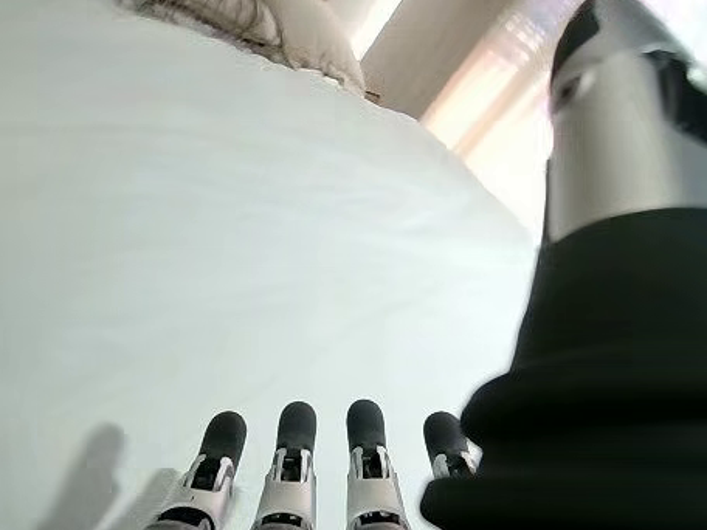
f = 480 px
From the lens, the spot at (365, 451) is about 15 cm away.
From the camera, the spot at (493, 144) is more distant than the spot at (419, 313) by 253 cm.
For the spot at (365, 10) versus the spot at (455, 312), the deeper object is the spot at (365, 10).
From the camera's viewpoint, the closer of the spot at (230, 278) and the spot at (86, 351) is the spot at (86, 351).
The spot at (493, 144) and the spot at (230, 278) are 289 cm apart.
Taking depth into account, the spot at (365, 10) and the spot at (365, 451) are 280 cm apart.
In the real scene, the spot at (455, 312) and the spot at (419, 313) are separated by 6 cm, point to point.
